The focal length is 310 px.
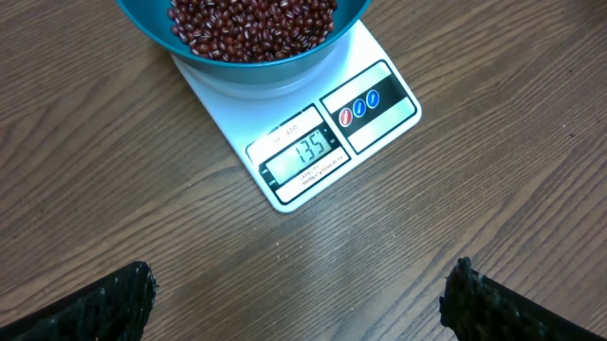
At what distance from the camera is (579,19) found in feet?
1.01

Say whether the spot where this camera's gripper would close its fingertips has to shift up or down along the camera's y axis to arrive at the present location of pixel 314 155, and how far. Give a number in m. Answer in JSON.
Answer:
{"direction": "up", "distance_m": 0.046}

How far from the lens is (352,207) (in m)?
0.26

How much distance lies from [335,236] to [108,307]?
198 millimetres

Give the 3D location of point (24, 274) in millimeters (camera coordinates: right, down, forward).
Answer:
(-216, 79, 235)

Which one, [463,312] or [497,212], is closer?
[463,312]

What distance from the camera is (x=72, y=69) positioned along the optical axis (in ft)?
0.87

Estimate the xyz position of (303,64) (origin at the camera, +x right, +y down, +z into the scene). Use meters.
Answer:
(-0.001, -0.066, 0.191)

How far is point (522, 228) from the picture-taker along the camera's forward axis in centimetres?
27.0

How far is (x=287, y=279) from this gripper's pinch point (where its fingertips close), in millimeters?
163

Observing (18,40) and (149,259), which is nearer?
(149,259)

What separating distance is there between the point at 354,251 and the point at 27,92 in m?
0.31

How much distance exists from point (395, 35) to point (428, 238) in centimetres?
18.9

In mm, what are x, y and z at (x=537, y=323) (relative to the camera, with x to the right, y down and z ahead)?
(47, 31, 61)

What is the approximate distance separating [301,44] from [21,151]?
243 millimetres

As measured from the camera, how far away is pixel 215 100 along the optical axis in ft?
0.80

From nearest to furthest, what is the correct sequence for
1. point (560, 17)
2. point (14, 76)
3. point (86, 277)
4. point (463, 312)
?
point (463, 312), point (86, 277), point (14, 76), point (560, 17)

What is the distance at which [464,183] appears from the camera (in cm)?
27.2

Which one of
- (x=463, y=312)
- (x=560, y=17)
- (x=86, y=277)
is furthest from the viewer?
(x=560, y=17)

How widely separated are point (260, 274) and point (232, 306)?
32 millimetres

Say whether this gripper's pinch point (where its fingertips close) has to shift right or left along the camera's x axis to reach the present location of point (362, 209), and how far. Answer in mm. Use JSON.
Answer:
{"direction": "right", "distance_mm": 50}

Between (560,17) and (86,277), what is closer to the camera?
(86,277)

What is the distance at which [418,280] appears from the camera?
0.26 metres

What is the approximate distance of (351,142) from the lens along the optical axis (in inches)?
9.96

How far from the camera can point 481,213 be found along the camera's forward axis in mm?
269

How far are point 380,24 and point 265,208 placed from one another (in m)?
0.20

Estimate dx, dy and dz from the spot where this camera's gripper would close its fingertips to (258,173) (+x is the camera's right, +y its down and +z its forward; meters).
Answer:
(-0.035, -0.032, 0.147)
